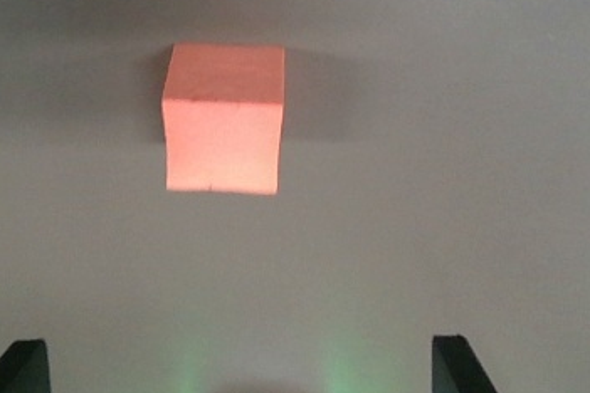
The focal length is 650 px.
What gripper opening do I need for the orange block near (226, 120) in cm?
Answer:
around 6.1 cm
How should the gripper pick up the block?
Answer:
Center the open fingers over the block, then close them gently on two opposite sides before lifting.
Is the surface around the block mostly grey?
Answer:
Yes, the surface is mostly grey.
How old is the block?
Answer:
The photo can't show how old the block is.
